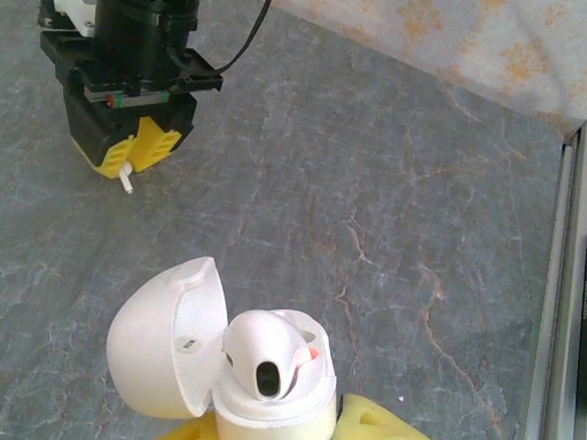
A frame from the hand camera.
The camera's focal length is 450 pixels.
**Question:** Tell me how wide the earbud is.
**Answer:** 1.3 centimetres

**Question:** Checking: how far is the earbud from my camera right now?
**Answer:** 6.8 centimetres

